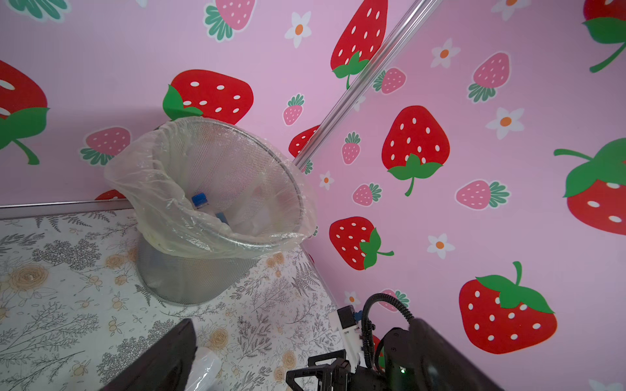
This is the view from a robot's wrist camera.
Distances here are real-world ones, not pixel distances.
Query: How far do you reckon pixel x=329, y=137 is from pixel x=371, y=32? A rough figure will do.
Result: The Euclidean distance from pixel x=329, y=137 to pixel x=371, y=32 measures 12 inches.
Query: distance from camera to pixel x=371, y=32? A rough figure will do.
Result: The distance from the camera to pixel x=371, y=32 is 22 inches.
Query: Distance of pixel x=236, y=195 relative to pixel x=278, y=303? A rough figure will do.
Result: The direct distance between pixel x=278, y=303 and pixel x=236, y=195 works out to 12 inches.
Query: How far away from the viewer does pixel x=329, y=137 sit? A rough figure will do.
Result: From the viewpoint of this photo, pixel x=329, y=137 is 30 inches away.
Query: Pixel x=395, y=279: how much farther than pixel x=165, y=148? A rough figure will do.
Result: Depth-wise, pixel x=395, y=279 exceeds pixel x=165, y=148 by 14 inches.
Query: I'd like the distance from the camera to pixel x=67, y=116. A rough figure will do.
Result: The distance from the camera to pixel x=67, y=116 comes out to 14 inches.
